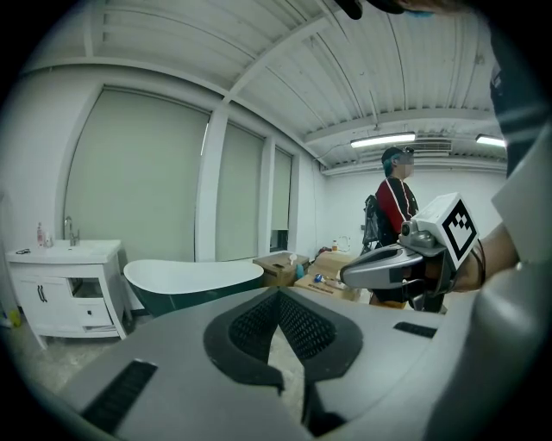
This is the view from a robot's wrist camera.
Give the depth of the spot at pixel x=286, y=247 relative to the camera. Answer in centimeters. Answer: 280.5 cm
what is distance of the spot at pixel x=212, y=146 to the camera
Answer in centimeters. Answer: 139.5 cm
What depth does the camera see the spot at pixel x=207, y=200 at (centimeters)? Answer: 141.3 cm
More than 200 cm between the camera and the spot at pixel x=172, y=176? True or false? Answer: False
